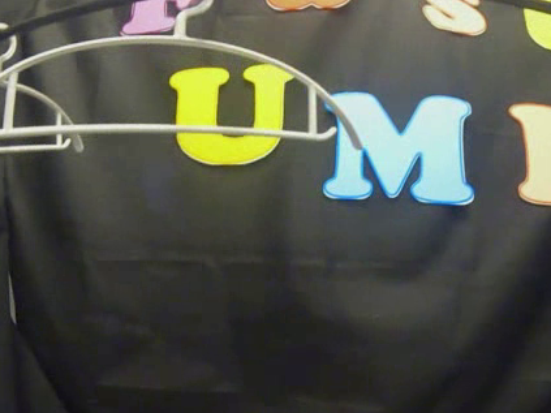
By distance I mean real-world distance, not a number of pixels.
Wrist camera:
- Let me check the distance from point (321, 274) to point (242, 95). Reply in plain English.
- Around 545 millimetres, point to point.
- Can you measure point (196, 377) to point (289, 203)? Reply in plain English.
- 527 millimetres
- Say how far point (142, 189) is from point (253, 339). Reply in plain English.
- About 498 millimetres.
